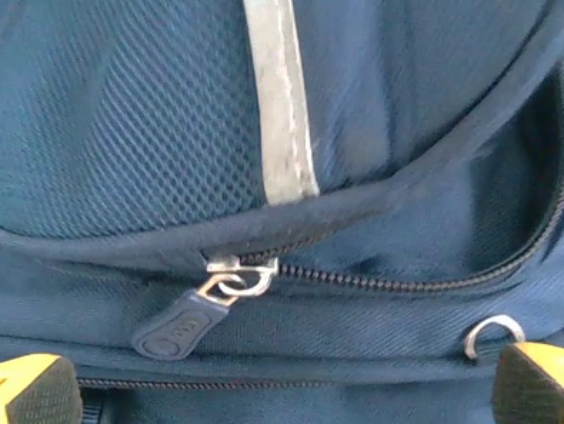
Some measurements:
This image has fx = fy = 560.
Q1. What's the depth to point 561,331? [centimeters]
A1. About 14.4 cm.

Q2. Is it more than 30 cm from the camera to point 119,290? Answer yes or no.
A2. No.

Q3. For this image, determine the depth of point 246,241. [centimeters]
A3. About 10.6 cm.

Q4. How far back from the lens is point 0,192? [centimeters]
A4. About 13.7 cm.

